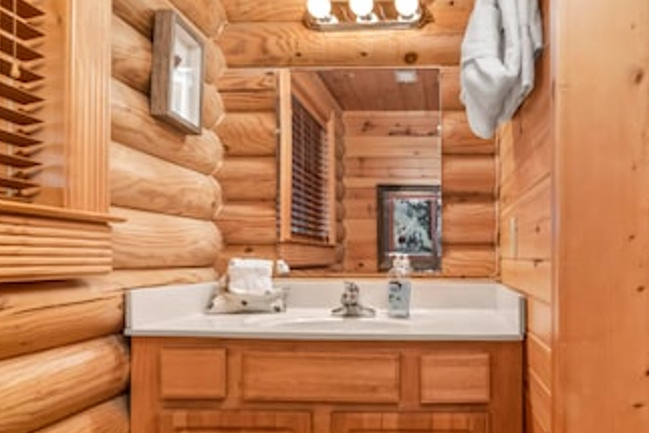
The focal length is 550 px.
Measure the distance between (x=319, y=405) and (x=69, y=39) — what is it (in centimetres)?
115

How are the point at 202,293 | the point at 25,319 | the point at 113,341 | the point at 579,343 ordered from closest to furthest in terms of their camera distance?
1. the point at 579,343
2. the point at 25,319
3. the point at 113,341
4. the point at 202,293

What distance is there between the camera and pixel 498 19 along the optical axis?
1.34m

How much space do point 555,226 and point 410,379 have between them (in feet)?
2.36

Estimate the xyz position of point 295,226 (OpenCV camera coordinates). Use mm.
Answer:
(-100, 47, 2326)

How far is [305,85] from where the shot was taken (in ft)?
7.77

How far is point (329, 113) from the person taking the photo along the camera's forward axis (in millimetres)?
2329

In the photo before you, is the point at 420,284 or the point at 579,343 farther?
the point at 420,284

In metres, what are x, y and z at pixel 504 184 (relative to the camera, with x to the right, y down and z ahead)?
(0.69, -0.12, 2.01)

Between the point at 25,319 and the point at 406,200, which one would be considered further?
the point at 406,200

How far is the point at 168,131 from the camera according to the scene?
2016mm

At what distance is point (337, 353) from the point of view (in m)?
1.62

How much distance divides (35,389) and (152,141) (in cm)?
85

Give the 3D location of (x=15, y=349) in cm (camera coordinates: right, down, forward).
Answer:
(-65, 29, 132)

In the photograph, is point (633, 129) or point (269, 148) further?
point (269, 148)

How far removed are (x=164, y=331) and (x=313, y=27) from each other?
1.35 meters

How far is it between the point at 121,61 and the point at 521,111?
3.94 feet

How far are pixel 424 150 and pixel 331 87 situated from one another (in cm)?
46

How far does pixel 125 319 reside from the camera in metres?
1.73

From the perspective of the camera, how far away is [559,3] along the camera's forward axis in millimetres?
1065

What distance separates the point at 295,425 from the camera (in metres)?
1.63

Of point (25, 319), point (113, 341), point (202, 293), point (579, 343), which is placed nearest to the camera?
point (579, 343)

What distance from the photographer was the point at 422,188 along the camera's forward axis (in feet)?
7.36
